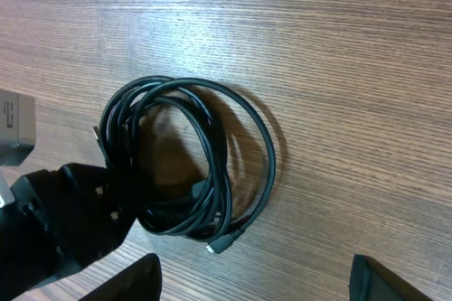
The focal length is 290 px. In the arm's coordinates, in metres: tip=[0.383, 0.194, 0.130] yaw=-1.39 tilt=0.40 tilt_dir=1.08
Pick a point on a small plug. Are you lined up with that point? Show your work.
Small plug: at (222, 243)
Where the gripper would land: (317, 176)
Offset right in the image ≈ -0.077 m
Offset up in the image ≈ -0.063 m
Image right, in the arm's axes = (cos(yaw), sin(yaw)) = (cos(-1.39), sin(-1.39)) = (0.180, -0.984)
Image up, in the arm's axes = (-sin(yaw), cos(yaw)) = (0.984, 0.180)
Move = offset right × image right + offset up × image up = -0.077 × (0.180, -0.984) + (-0.063) × (0.984, 0.180) = (-0.076, 0.064) m
Goal = tip + move = (0.383, 0.194) + (-0.076, 0.064) = (0.307, 0.258) m
Distance to move = √((-0.076)² + 0.064²) = 0.099 m
Lined up (within 0.02 m)? 0.099 ≥ 0.02, so no
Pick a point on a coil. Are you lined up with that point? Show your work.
Coil: at (217, 139)
Where the gripper would land: (317, 176)
Offset right in the image ≈ -0.080 m
Offset up in the image ≈ 0.026 m
Image right, in the arm's axes = (cos(yaw), sin(yaw)) = (cos(-1.39), sin(-1.39)) = (0.180, -0.984)
Image up, in the arm's axes = (-sin(yaw), cos(yaw)) = (0.984, 0.180)
Move = offset right × image right + offset up × image up = -0.080 × (0.180, -0.984) + 0.026 × (0.984, 0.180) = (0.011, 0.083) m
Goal = tip + move = (0.383, 0.194) + (0.011, 0.083) = (0.394, 0.277) m
Distance to move = √(0.011² + 0.083²) = 0.084 m
Lined up (within 0.02 m)? 0.084 ≥ 0.02, so no
